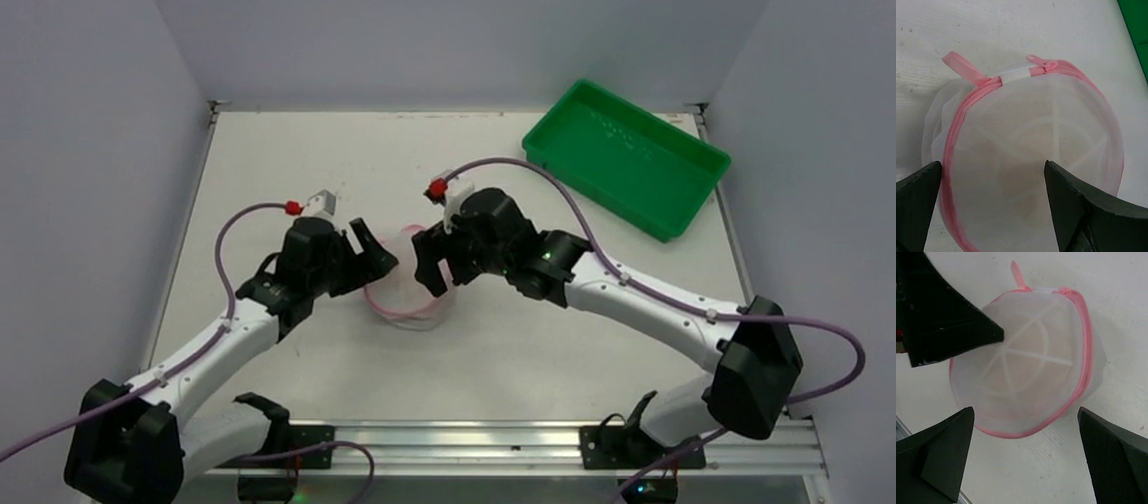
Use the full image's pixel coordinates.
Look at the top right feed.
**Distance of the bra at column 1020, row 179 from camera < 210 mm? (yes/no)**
Yes.

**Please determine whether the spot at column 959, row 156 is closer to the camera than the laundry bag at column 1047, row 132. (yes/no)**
Yes.

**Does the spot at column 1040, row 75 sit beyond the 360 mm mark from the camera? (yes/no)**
No.

